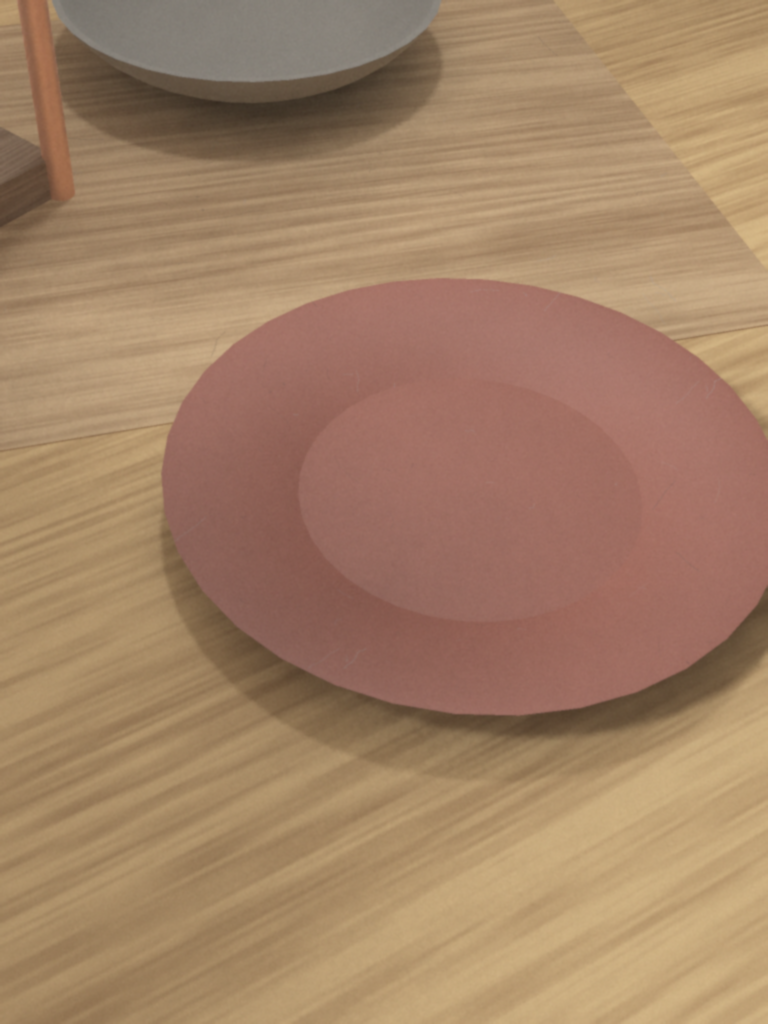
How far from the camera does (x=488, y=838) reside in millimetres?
335

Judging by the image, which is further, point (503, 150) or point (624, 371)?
point (503, 150)

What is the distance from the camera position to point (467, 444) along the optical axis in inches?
16.68

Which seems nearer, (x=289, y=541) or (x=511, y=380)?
(x=289, y=541)

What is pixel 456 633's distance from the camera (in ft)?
1.207

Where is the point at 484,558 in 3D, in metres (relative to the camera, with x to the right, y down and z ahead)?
(0.028, 0.013, 0.391)

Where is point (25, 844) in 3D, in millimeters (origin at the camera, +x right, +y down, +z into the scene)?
(-84, 78, 329)

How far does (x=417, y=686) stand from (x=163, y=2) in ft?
1.267

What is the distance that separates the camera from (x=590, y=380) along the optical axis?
0.439 metres

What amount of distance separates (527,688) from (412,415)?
0.114 metres

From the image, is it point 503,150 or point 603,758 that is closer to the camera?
point 603,758

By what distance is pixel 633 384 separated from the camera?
0.435 metres

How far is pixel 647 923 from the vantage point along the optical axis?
0.320 m

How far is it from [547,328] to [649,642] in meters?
0.130

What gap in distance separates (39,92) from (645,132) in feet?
0.771

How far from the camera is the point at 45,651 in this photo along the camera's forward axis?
0.369 meters

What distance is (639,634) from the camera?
1.193 feet
